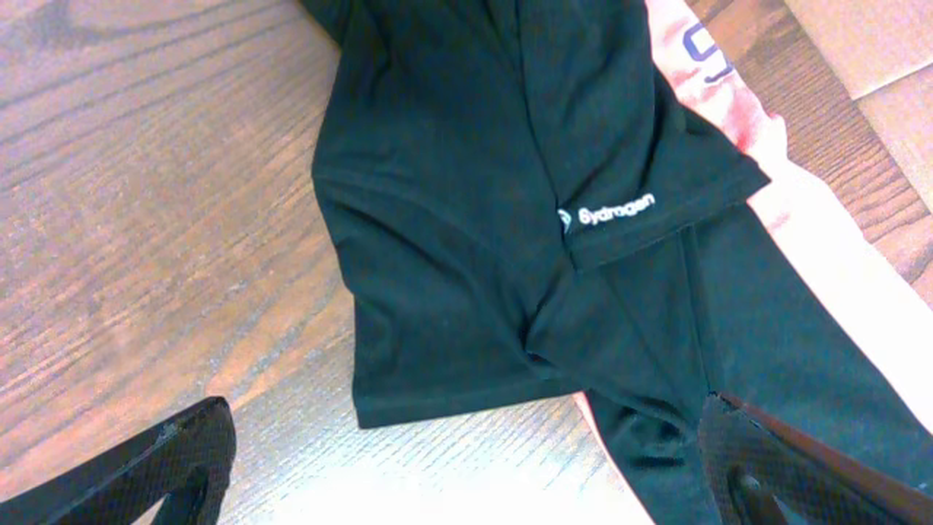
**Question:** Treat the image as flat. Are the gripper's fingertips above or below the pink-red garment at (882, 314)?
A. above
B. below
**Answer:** B

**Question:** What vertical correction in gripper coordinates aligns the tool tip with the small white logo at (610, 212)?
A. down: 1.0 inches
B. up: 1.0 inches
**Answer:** A

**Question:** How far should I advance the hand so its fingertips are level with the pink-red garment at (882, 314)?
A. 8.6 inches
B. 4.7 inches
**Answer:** A

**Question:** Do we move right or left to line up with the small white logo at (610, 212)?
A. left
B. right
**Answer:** B

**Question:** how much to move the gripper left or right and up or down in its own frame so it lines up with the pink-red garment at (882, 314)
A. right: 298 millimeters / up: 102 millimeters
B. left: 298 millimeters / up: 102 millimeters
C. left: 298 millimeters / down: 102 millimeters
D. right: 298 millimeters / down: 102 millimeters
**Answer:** D

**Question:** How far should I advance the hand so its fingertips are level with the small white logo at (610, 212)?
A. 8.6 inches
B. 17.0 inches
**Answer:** A

